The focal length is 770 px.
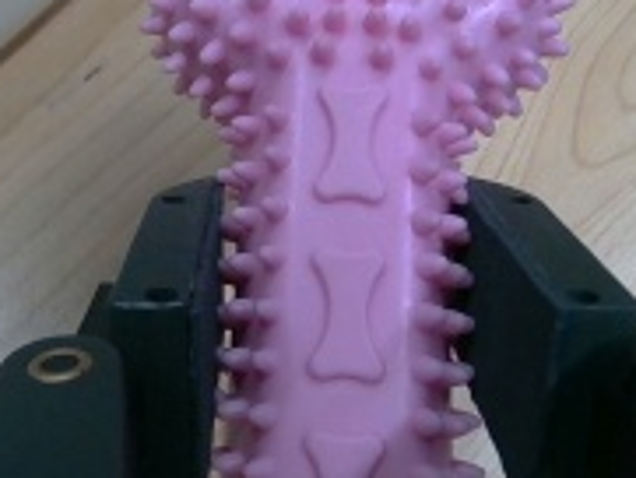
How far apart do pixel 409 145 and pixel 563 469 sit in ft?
0.117

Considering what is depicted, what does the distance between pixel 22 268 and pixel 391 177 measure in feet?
0.387

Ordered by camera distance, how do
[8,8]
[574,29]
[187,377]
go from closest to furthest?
1. [187,377]
2. [8,8]
3. [574,29]

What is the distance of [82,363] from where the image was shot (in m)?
0.067

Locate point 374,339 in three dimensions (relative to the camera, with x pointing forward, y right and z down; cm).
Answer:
(7.6, 0.5, 1.0)

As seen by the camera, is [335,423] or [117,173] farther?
[117,173]

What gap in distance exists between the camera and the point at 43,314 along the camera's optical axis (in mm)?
168

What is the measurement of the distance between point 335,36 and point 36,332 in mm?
113

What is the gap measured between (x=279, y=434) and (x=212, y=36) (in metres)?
0.045

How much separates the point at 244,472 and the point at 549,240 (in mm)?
40

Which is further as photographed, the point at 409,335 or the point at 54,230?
the point at 54,230

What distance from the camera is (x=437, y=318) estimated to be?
7.8 cm

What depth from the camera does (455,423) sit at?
7.6 cm

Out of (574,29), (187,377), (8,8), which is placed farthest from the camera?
(574,29)

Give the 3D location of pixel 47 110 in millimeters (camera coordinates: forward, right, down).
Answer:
(182, -67, -32)

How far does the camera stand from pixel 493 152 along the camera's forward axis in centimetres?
19.2

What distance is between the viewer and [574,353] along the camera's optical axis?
7.3 cm

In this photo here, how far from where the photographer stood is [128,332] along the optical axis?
0.229ft

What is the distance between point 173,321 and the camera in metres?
0.070

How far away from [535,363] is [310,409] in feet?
0.073

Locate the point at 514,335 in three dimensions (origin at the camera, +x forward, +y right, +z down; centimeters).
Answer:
(8.0, 2.0, 1.0)

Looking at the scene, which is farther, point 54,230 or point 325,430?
point 54,230

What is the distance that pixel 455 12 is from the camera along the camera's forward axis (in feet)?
0.274
